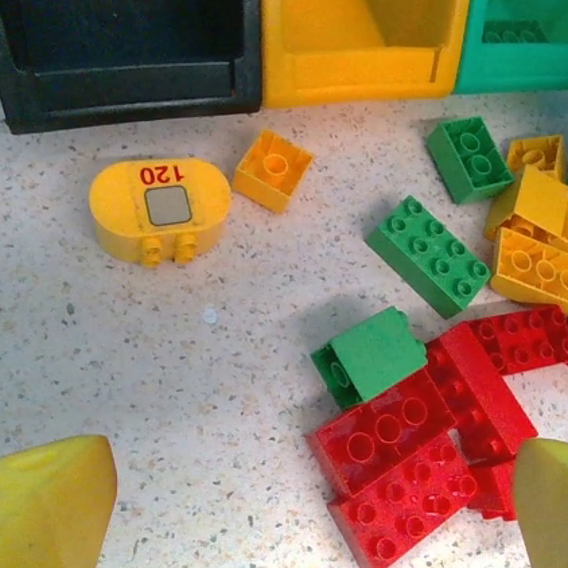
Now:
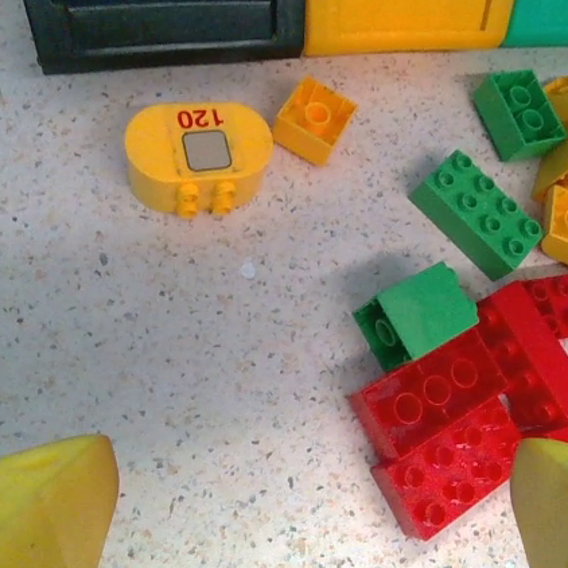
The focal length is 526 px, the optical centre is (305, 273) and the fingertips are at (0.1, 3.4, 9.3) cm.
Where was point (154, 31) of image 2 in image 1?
[118, 91]
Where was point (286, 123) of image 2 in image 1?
[245, 175]
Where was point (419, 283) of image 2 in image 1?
[371, 327]
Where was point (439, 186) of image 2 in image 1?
[392, 231]
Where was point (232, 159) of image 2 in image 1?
[192, 213]
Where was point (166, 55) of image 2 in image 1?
[130, 113]
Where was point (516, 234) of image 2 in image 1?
[464, 276]
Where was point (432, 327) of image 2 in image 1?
[383, 369]
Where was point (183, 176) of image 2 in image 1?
[145, 231]
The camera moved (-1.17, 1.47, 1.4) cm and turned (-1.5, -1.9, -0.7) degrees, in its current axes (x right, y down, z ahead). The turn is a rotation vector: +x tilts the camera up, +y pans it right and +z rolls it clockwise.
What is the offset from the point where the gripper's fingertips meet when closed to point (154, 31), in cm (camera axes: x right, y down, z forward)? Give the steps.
Same point in image 1: (118, 91)
Lens distortion: small
Without the rotation = (118, 91) rotated by (1.5, 1.9, 0.7) degrees = (138, 75)
Parallax in y = 75 - 31 = 44 px
Pixels from centre = 75 - 273 = -198 px
Depth = (focal length * move down - pixels from centre * move ahead) / parallax = (526 * 1.47 - (-198) * 1.4) / 44 = (773.22 - (-277.2)) / 44 = 1050.42 / 44 = 23.9 cm
Right of the camera = (x - centre x) * depth / focal length = (154 - 305) * 23.9 / 526 = -6.9 cm
Down from the camera = (y - centre y) * depth / focal length = (31 - 273) * 23.9 / 526 = -11.0 cm
From the fingertips = (right, down, depth) - fingertips = (-6.9, -11.0, 23.9) - (0.1, 3.4, 9.3) = (-7.0, -14.4, 14.6) cm
Between the fingers? no
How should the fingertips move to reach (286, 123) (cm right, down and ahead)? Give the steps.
Same point in image 1: (245, 175)
Lens distortion: small
Without the rotation = (245, 175) rotated by (1.5, 1.9, 0.7) degrees = (264, 160)
Parallax in y = 160 - 123 = 37 px
Pixels from centre = 160 - 273 = -113 px
Depth = (focal length * move down - pixels from centre * move ahead) / parallax = (526 * 1.47 - (-113) * 1.4) / 37 = (773.22 - (-158.2)) / 37 = 931.42 / 37 = 25.2 cm
Right of the camera = (x - centre x) * depth / focal length = (286 - 305) * 25.2 / 526 = -0.9 cm
Down from the camera = (y - centre y) * depth / focal length = (123 - 273) * 25.2 / 526 = -7.2 cm
From the fingertips = (right, down, depth) - fingertips = (-0.9, -7.2, 25.2) - (0.1, 3.4, 9.3) = (-1.0, -10.6, 15.9) cm
Between the fingers? no
